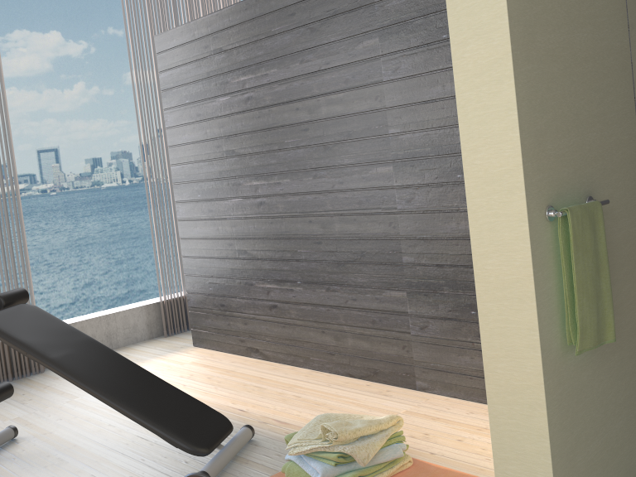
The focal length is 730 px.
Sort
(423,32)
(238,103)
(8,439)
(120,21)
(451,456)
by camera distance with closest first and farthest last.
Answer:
(451,456)
(423,32)
(8,439)
(238,103)
(120,21)

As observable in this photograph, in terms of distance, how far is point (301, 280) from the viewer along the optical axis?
4172 millimetres

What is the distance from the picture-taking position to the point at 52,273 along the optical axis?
32686 mm

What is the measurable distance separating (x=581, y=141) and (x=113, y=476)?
2209mm

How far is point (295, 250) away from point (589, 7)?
2243 mm

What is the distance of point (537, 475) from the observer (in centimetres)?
218

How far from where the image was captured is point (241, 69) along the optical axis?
4266 millimetres

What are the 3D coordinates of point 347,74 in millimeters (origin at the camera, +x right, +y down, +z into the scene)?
(148, -826, 3663)

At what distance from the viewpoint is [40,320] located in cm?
327

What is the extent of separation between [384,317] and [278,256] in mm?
836

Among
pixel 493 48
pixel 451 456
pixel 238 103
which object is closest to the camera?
pixel 493 48

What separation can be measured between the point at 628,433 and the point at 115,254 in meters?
32.4

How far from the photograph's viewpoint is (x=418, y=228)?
137 inches

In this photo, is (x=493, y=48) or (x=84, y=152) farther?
(x=84, y=152)

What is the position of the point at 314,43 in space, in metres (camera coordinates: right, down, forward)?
(-0.02, -1.02, 3.80)

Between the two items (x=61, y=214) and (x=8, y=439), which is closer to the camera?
(x=8, y=439)

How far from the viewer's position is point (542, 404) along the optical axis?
2.13 metres

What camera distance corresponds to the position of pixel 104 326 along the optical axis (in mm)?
5239

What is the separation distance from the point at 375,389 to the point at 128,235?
101 feet

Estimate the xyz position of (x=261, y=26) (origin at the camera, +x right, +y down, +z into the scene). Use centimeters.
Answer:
(-32, -119, 408)

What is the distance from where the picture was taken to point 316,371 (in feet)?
13.7

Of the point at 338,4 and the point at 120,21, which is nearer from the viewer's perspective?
the point at 338,4

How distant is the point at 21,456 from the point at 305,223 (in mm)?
1818
